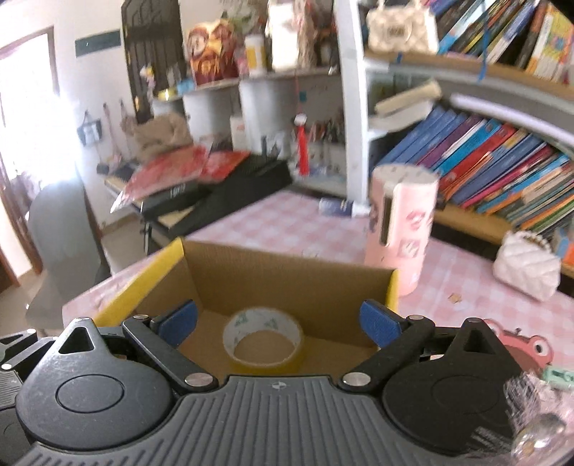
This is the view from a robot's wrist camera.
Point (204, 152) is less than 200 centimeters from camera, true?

yes

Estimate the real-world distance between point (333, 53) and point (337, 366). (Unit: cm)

Approximately 59 centimeters.

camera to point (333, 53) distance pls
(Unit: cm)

Approximately 48 centimeters.

